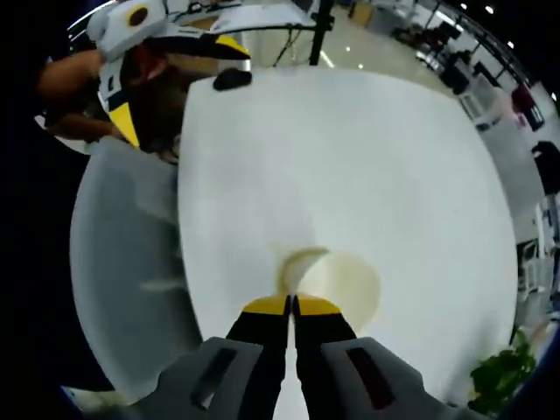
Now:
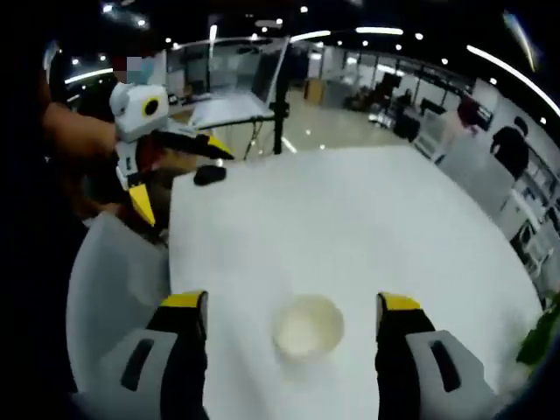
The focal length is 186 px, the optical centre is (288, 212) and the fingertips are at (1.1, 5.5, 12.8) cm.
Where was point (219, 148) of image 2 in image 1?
[233, 47]
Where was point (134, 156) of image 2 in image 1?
[118, 73]
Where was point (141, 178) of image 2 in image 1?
[125, 97]
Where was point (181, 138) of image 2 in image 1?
[183, 40]
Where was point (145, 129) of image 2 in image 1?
[133, 41]
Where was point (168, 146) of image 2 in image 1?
[169, 51]
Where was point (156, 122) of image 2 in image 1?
[146, 30]
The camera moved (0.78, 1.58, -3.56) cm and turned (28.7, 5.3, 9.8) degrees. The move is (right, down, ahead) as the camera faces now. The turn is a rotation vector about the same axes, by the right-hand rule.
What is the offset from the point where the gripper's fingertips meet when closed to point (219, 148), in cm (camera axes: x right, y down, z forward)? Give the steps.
In image 1: (233, 47)
Lens distortion: too large to triangulate
Depth by eye ≈ 24.8 cm
Right of the camera ≈ -10.2 cm
Down from the camera ≈ -9.5 cm
From the fingertips = (right, down, depth) - fingertips = (-10.2, -9.5, 24.8) - (1.1, 5.5, 12.8) = (-11.3, -15.0, 12.0) cm
Between the fingers? no
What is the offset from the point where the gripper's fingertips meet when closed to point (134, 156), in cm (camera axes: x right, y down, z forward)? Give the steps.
In image 1: (118, 73)
Lens distortion: too large to triangulate
Depth by eye ≈ 16.6 cm
Right of the camera ≈ -19.5 cm
Down from the camera ≈ -7.2 cm
From the fingertips = (right, down, depth) - fingertips = (-19.5, -7.2, 16.6) - (1.1, 5.5, 12.8) = (-20.6, -12.7, 3.8) cm
Between the fingers? no
